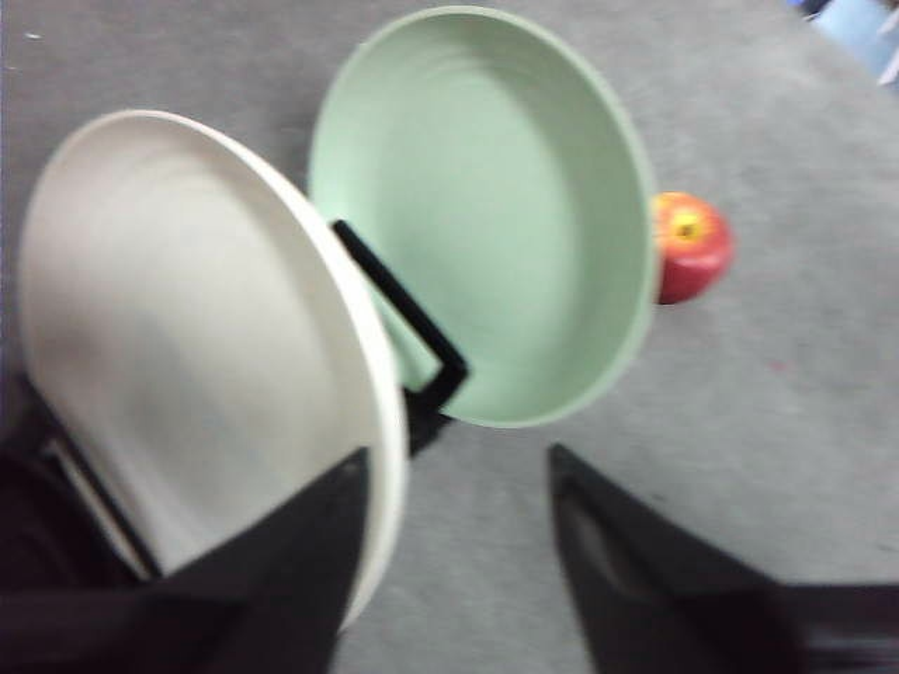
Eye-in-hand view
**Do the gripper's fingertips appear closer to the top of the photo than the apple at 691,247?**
Nope.

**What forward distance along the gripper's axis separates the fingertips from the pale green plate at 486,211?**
Still 205 millimetres.

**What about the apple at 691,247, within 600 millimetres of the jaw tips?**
yep

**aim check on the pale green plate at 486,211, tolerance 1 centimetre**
nope

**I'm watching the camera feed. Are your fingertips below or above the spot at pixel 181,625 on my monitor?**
The fingertips appear above the spot at pixel 181,625 in the picture.

